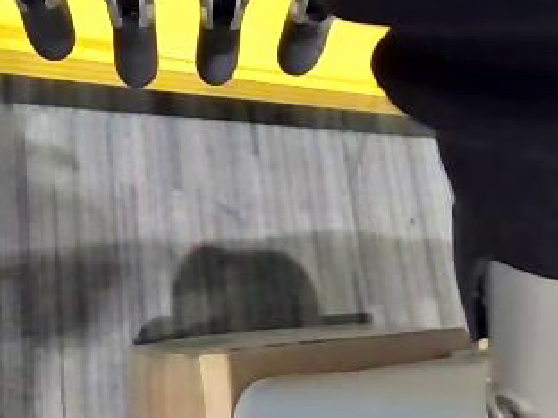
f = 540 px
- Which object, point (253, 149) or point (217, 370), has more distance to the camera? Reply in plain English.
- point (253, 149)
- Tell me the distance from the viewpoint to point (494, 336). Reply in plain English.
- 3.4 inches, roughly.
- What distance is point (145, 50) from the camera at? Reply in plain English.
- It's about 6.7 inches away.
- Please tell me the depth of point (201, 272) as seen from the camera. Reply in plain English.
- It's 25.0 inches away.
- What's the camera's distance to point (329, 236)? Reply in plain English.
- Its depth is about 28.8 inches.
- How far does point (235, 240) lie from the point of view of this shot? Reply in plain English.
- 26.0 inches from the camera.
